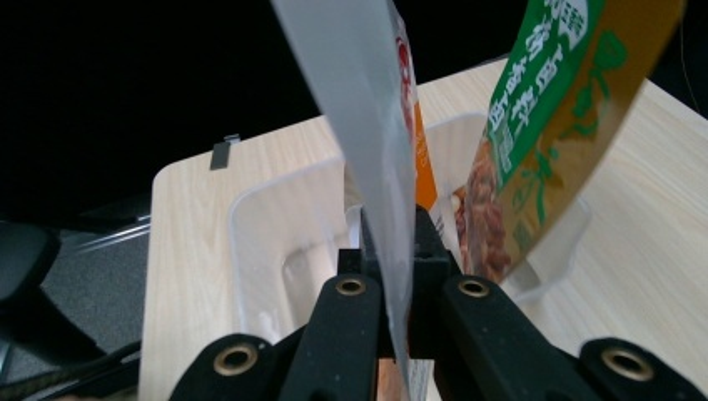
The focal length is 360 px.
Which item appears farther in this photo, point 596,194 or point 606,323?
point 596,194

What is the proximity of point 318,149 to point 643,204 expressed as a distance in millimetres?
336

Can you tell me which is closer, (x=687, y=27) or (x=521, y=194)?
(x=521, y=194)

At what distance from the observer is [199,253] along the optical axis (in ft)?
1.221

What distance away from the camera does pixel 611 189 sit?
1.145ft

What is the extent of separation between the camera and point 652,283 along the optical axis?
0.292m

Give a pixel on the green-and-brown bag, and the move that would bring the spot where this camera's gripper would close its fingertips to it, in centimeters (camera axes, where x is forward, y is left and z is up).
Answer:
(541,126), offset (7.5, -8.9, 4.5)

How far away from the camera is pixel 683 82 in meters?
1.051

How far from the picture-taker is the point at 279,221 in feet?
1.051

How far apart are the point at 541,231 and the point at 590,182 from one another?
225 mm

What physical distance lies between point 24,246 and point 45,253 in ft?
0.065

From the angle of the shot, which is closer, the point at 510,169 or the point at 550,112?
the point at 550,112

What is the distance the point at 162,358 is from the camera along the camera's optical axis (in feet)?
1.020

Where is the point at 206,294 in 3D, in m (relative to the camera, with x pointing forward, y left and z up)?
(0.342, 0.139, -0.089)

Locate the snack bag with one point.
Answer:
(368, 126)

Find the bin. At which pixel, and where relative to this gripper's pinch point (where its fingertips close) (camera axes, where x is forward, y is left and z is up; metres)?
(276,243), offset (0.224, 0.080, -0.033)

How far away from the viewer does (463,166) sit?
353 millimetres

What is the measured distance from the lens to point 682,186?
341mm

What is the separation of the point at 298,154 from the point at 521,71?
28.1cm

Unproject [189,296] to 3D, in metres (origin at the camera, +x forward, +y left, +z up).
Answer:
(0.344, 0.156, -0.091)
